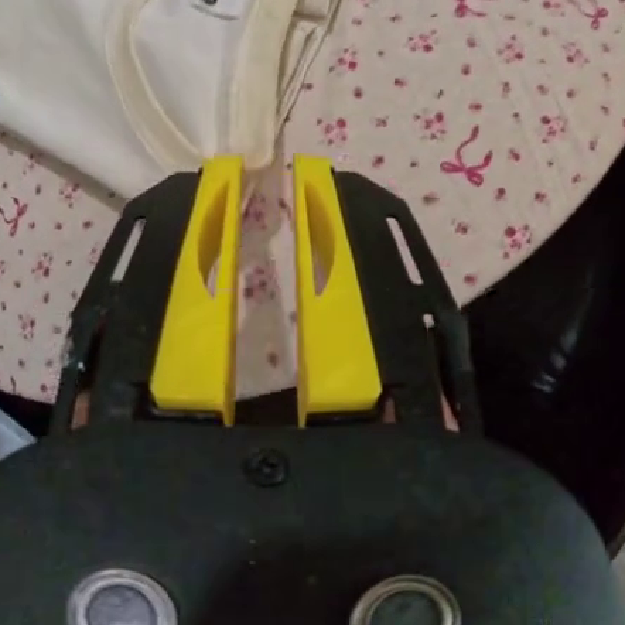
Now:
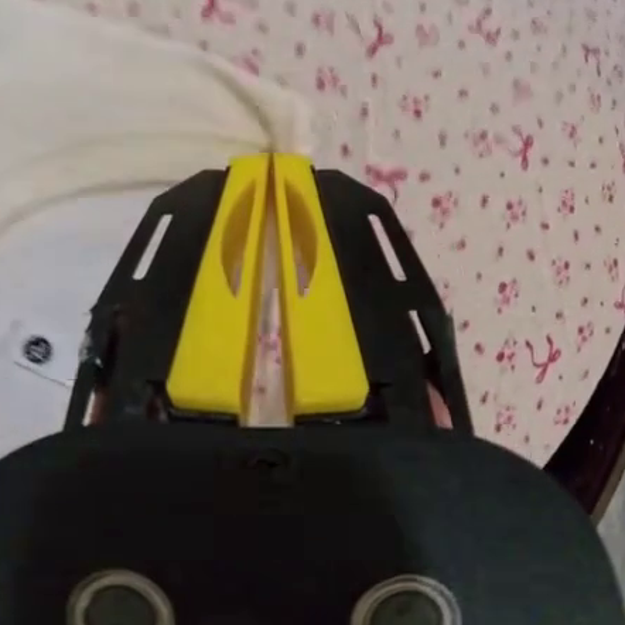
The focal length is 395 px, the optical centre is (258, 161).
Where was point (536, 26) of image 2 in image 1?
out of view
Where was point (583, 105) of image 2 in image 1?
out of view
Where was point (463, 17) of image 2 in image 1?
out of view
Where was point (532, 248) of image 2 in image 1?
out of view
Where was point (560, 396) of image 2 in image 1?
[624, 44]
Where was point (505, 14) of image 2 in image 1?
out of view
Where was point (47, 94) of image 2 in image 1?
out of view
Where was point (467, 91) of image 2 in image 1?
out of view
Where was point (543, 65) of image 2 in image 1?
out of view
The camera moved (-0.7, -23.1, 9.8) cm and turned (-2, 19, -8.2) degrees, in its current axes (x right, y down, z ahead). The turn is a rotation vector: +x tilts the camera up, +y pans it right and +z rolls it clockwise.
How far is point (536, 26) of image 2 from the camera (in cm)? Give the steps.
Match in image 1: out of view, so can't triangulate
Depth by eye ≈ 29.0 cm
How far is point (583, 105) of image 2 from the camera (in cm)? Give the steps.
Match in image 1: out of view, so can't triangulate
Depth by eye ≈ 27.2 cm
